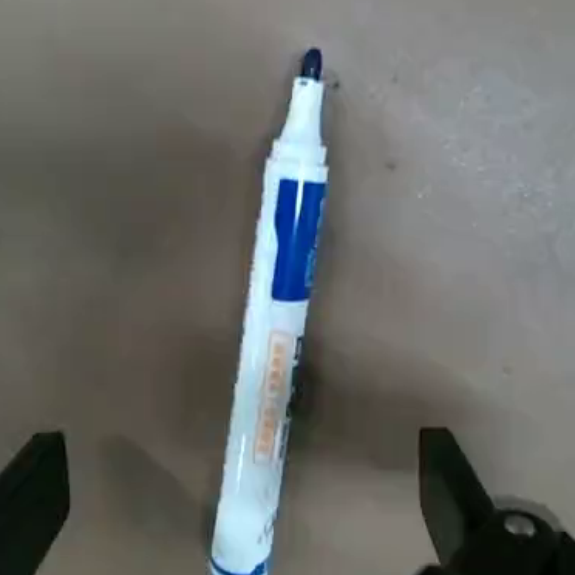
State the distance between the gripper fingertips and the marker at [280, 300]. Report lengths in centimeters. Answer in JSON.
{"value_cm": 4.1}
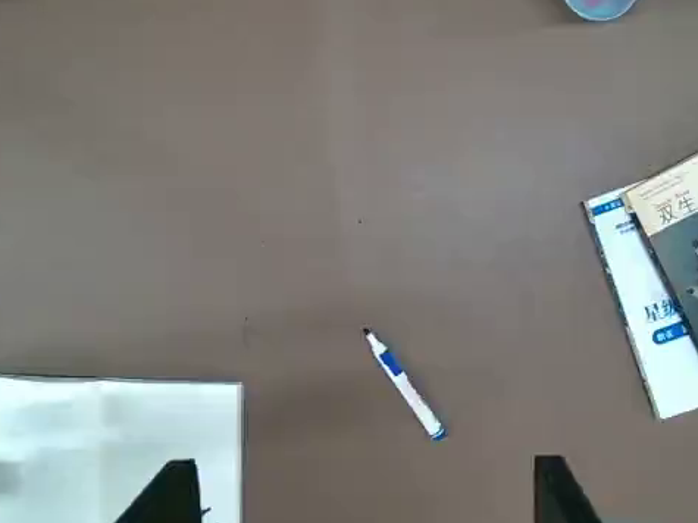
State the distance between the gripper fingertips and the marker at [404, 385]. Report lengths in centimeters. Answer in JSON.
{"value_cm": 43.4}
